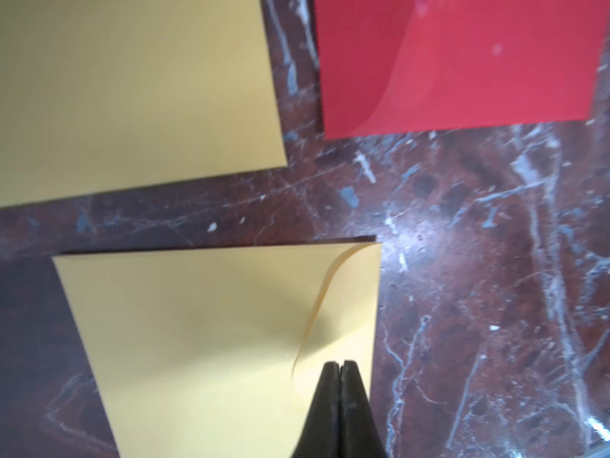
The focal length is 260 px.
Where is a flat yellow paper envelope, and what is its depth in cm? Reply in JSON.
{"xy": [197, 338], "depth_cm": 10.1}
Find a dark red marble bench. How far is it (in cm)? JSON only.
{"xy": [492, 278], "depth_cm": 12.3}
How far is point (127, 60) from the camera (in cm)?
7.1
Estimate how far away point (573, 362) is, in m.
0.156
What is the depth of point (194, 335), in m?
0.101
